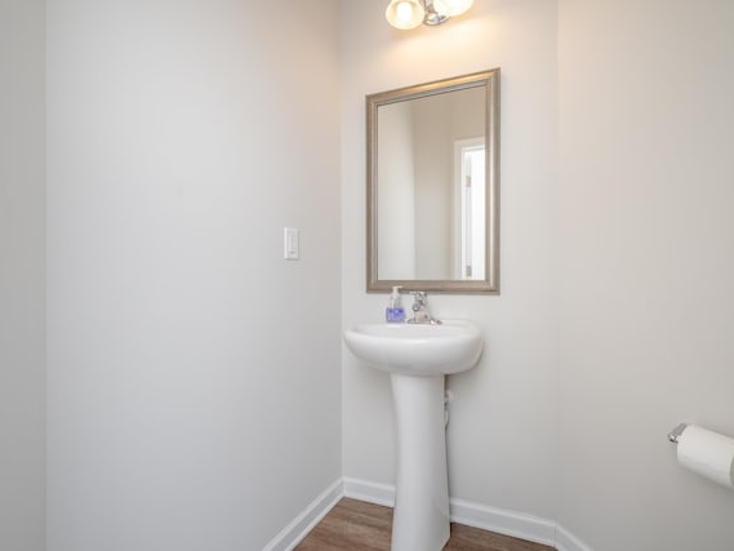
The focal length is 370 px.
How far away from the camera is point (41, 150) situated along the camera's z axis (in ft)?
2.26

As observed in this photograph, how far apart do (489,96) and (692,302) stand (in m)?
0.99

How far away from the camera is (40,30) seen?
26.9 inches

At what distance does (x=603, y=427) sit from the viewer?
1.13 metres

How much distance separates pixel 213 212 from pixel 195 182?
0.30ft

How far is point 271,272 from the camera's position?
128 centimetres

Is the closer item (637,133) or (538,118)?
(637,133)

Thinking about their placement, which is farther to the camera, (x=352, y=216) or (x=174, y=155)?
(x=352, y=216)

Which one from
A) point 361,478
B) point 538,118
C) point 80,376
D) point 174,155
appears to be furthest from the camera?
point 361,478

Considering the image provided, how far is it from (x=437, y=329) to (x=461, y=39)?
1.17m

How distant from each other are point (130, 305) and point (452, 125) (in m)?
1.32

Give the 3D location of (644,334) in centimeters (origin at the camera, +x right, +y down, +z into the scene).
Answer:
(75, 16, 101)

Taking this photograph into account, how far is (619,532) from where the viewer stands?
108 cm

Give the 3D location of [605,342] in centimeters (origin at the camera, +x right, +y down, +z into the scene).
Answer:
(72, 20, 112)

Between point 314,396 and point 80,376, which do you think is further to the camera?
point 314,396

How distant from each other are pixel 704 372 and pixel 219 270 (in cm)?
126

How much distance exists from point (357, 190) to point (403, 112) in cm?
39

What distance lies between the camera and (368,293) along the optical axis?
5.48 feet

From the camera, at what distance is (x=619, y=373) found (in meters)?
1.08

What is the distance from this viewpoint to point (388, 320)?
1559 mm

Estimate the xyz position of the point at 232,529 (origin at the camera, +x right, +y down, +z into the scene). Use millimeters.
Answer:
(-399, 756, 1104)

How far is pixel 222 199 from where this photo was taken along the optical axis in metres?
1.07

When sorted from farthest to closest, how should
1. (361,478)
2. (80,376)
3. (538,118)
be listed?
(361,478), (538,118), (80,376)
